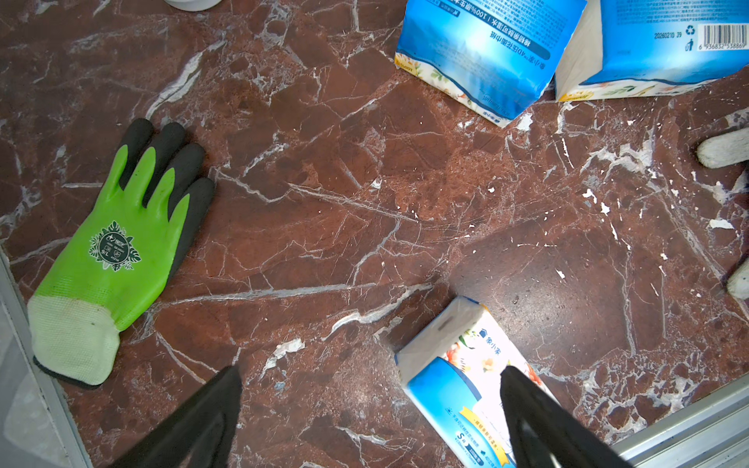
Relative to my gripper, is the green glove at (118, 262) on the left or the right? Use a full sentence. Relative to the end effector, the green glove at (118, 262) falls on the left.
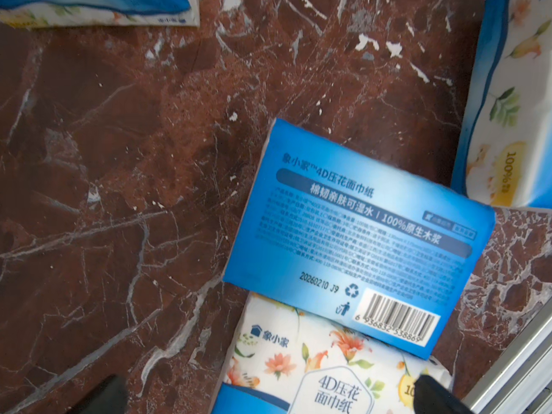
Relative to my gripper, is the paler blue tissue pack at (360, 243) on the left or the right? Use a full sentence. Relative to the end effector, the paler blue tissue pack at (360, 243) falls on the right.
